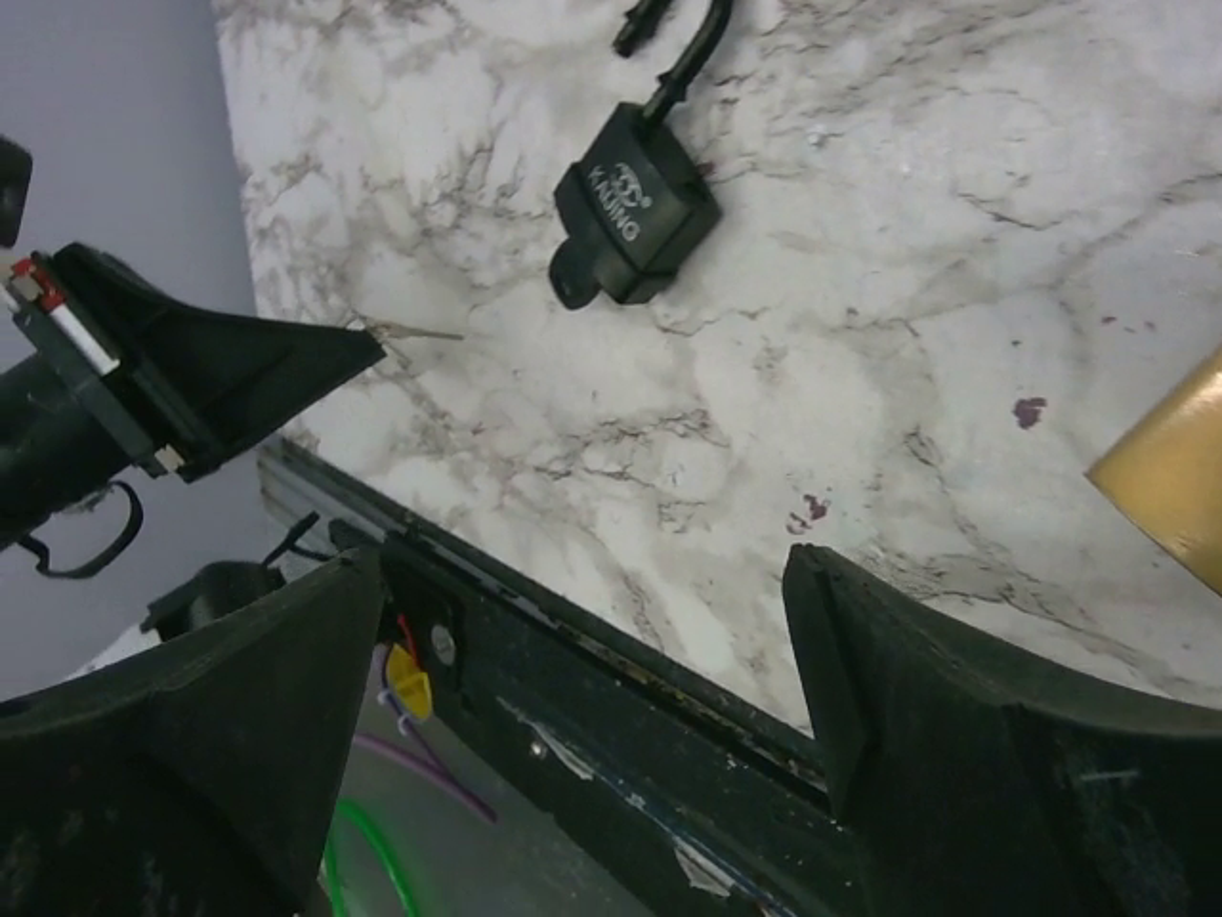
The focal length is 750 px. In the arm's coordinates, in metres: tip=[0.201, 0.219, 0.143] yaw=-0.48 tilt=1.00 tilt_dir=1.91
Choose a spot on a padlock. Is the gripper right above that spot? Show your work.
Padlock: at (638, 205)
Going straight down, the gripper lands at: (911, 451)
Gap right in the picture ≈ -0.091 m
Gap up in the picture ≈ 0.077 m
Picture right, in the arm's axes = (cos(yaw), sin(yaw)) = (cos(-0.48), sin(-0.48)) = (0.887, -0.462)
Picture up, in the arm's axes = (-sin(yaw), cos(yaw)) = (0.462, 0.887)
Move = gap right * picture right + gap up * picture up = -0.091 * (0.887, -0.462) + 0.077 * (0.462, 0.887) = (-0.045, 0.110) m
Target = tip + move = (0.201, 0.219) + (-0.045, 0.110) = (0.156, 0.329) m
Length of the move = sqrt((-0.045)^2 + 0.110^2) = 0.119 m
Lined up (within 0.02 m)? 0.119 >= 0.02, so no
